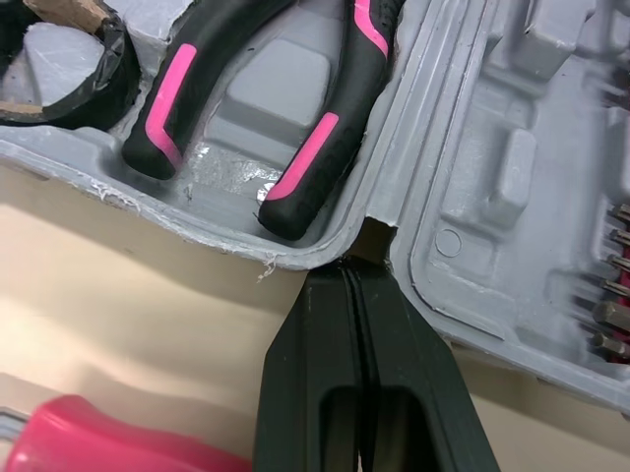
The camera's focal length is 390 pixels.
Is the spot at pixel x=378, y=447 set back farther from the camera than the spot at pixel x=394, y=87? (Y/N)
Answer: N
The spot at pixel x=448, y=86 is how far from the spot at pixel x=544, y=145?
Answer: The estimated distance from the spot at pixel x=448, y=86 to the spot at pixel x=544, y=145 is 3.9 centimetres.
How far is the spot at pixel x=579, y=116 away from the spot at pixel x=394, y=87?
Answer: The spot at pixel x=579, y=116 and the spot at pixel x=394, y=87 sit about 6.7 centimetres from each other.
distance from the spot at pixel x=175, y=123 to the spot at pixel x=378, y=447?
Answer: The actual distance between the spot at pixel x=175, y=123 and the spot at pixel x=378, y=447 is close to 8.2 centimetres.
Need to know the nearer one: the spot at pixel x=175, y=123 or the spot at pixel x=544, y=145.
Answer: Measured from the camera, the closer of the spot at pixel x=175, y=123 and the spot at pixel x=544, y=145 is the spot at pixel x=175, y=123.
Is the spot at pixel x=232, y=77 more than 20 centimetres from where the picture was taken? (Y/N)
Answer: N
What's the depth to the spot at pixel x=579, y=116?
Answer: The distance between the camera and the spot at pixel x=579, y=116 comes out to 12.4 centimetres.
